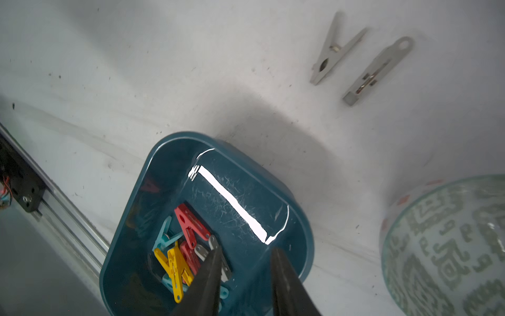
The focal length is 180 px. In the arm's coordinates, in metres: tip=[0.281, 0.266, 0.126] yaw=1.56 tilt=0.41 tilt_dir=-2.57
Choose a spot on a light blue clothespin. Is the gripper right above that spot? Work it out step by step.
Light blue clothespin: pixel (163, 241)
Where the gripper would land: (270, 192)
Offset right in the image ~ -0.143 m
Offset up in the image ~ -0.075 m
Image right, in the arm's axes = (cos(yaw), sin(yaw)) = (cos(1.56), sin(1.56)) = (0.011, 1.000)
Image up, in the arm's axes = (-sin(yaw), cos(yaw)) = (-1.000, 0.011)
Move = offset right * image right + offset up * image up = -0.143 * (0.011, 1.000) + (-0.075) * (-1.000, 0.011) = (0.073, -0.144) m
New position = tip + move = (0.281, 0.266) + (0.073, -0.144) = (0.354, 0.122) m
Distance to move = sqrt(0.073**2 + (-0.144)**2) = 0.161 m
Lined up (within 0.02 m)? 0.161 >= 0.02, so no
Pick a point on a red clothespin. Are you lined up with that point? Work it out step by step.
Red clothespin: pixel (192, 225)
Where the gripper would land: (270, 192)
Offset right in the image ~ -0.097 m
Offset up in the image ~ -0.045 m
Image right, in the arm's axes = (cos(yaw), sin(yaw)) = (cos(1.56), sin(1.56)) = (0.011, 1.000)
Image up, in the arm's axes = (-sin(yaw), cos(yaw)) = (-1.000, 0.011)
Move = offset right * image right + offset up * image up = -0.097 * (0.011, 1.000) + (-0.045) * (-1.000, 0.011) = (0.044, -0.097) m
New position = tip + move = (0.281, 0.266) + (0.044, -0.097) = (0.325, 0.169) m
Distance to move = sqrt(0.044**2 + (-0.097)**2) = 0.107 m
Lined up (within 0.02 m)? 0.107 >= 0.02, so no
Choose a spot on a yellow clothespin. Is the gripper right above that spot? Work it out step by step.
Yellow clothespin: pixel (174, 265)
Where the gripper would land: (270, 192)
Offset right in the image ~ -0.117 m
Offset up in the image ~ -0.092 m
Image right, in the arm's axes = (cos(yaw), sin(yaw)) = (cos(1.56), sin(1.56)) = (0.011, 1.000)
Image up, in the arm's axes = (-sin(yaw), cos(yaw)) = (-1.000, 0.011)
Move = offset right * image right + offset up * image up = -0.117 * (0.011, 1.000) + (-0.092) * (-1.000, 0.011) = (0.091, -0.118) m
New position = tip + move = (0.281, 0.266) + (0.091, -0.118) = (0.372, 0.148) m
Distance to move = sqrt(0.091**2 + (-0.118)**2) = 0.149 m
Lined up (within 0.02 m)? 0.149 >= 0.02, so no
